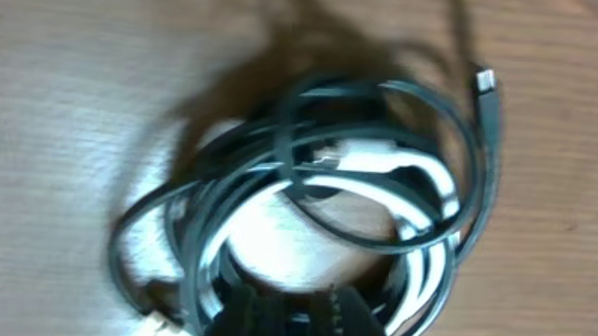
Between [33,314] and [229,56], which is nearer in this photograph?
[229,56]

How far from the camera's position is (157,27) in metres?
0.14

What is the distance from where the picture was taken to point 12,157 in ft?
0.50

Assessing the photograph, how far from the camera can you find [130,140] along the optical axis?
157 mm

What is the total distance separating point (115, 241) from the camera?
16.9 centimetres

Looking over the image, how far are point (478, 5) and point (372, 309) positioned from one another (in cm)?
11.9

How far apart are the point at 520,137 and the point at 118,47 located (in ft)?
0.48

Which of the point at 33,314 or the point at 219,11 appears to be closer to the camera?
the point at 219,11

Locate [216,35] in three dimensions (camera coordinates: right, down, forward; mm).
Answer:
(-25, -41, 148)

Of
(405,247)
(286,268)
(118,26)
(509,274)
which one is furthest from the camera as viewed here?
(509,274)

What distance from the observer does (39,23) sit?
0.14 m

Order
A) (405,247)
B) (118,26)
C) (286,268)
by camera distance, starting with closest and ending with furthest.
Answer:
(118,26) → (405,247) → (286,268)

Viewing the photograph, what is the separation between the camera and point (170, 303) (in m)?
0.19

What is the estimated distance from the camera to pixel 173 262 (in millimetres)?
180

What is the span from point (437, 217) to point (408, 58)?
5.4 cm

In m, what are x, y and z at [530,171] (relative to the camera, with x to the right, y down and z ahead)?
(0.091, 0.001, 0.193)

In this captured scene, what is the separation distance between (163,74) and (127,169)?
3.5 cm

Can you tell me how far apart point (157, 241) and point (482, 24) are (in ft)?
0.44

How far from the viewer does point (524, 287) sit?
0.22m

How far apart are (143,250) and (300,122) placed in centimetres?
7.8

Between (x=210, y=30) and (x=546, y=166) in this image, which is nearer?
(x=210, y=30)

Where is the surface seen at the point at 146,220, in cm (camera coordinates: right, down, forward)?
(-5.3, 1.8, 17.1)

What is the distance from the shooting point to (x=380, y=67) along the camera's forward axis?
0.531 ft
